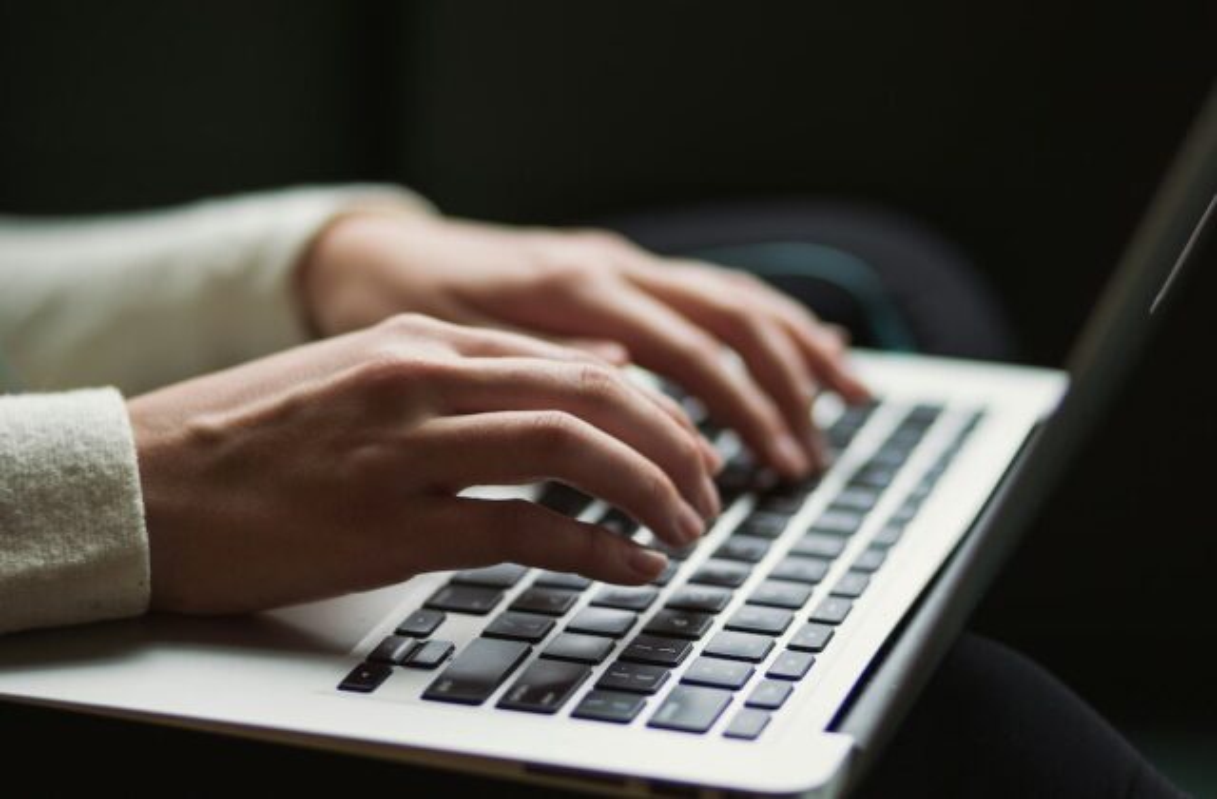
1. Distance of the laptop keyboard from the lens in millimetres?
724 mm
